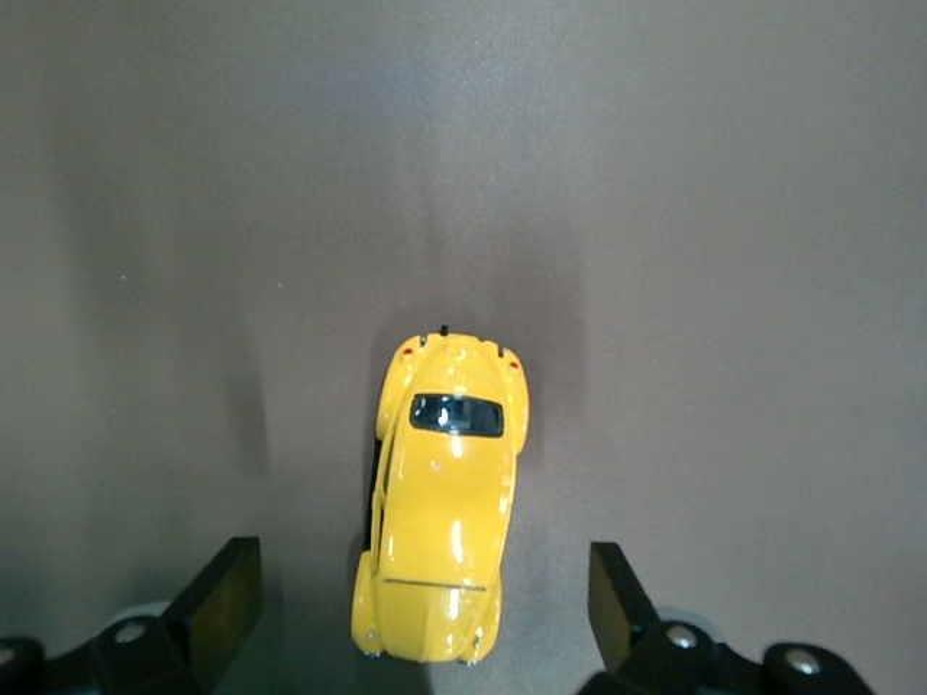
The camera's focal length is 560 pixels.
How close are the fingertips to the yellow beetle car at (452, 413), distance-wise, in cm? around 4.3 cm
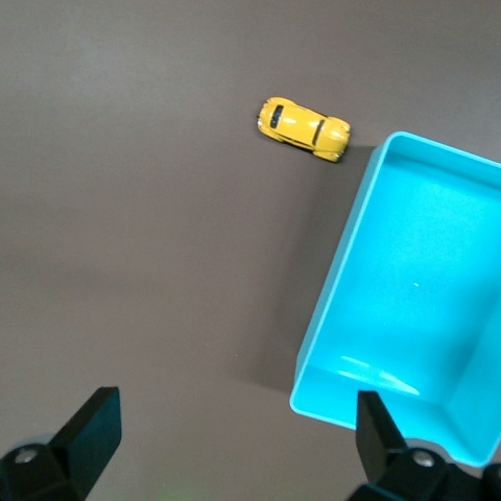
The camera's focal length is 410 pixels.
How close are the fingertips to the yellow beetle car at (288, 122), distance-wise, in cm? around 35.5 cm
